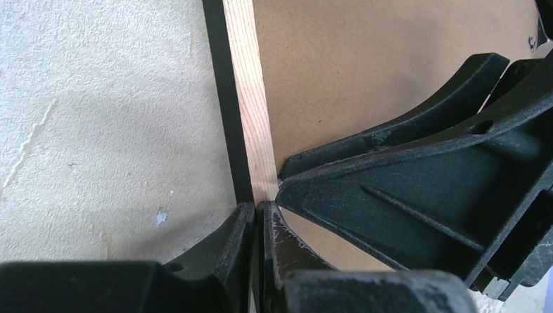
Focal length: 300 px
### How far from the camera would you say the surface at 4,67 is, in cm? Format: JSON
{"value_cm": 10.5}

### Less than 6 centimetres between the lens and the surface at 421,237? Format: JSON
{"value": false}

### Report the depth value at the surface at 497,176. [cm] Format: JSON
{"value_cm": 11.2}

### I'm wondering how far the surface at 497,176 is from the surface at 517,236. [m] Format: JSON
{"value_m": 0.026}

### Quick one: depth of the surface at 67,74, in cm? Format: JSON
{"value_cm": 11.5}

